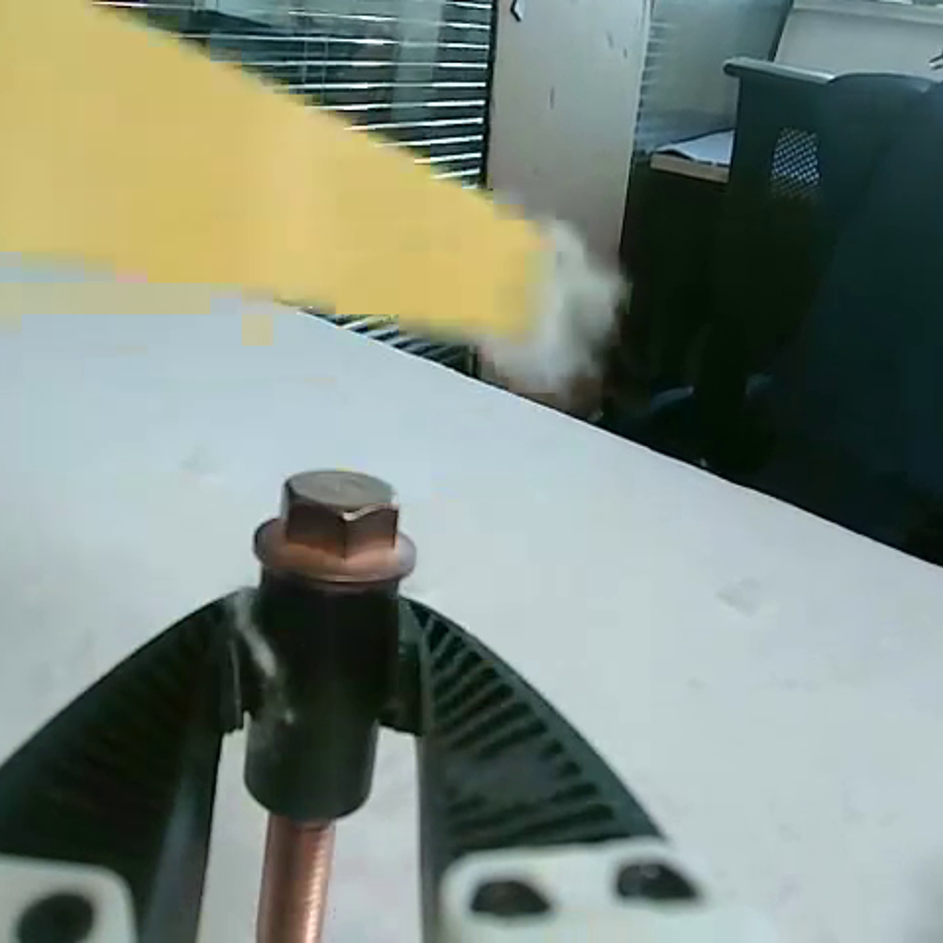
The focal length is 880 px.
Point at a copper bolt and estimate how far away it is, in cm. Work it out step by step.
Pixel: (289, 904)
Edges: (262, 878), (326, 885)
Size in pixels = √((326 − 262)² + (885 − 878)²) = 64 px
True size ≈ 1.0 cm
Distance from the camera = focal length × true size ÷ size in pixels = 880 × 1.0 ÷ 64 = 13.8 cm
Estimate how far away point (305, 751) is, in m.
0.128
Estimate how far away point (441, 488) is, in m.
0.429
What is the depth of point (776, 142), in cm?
51.0
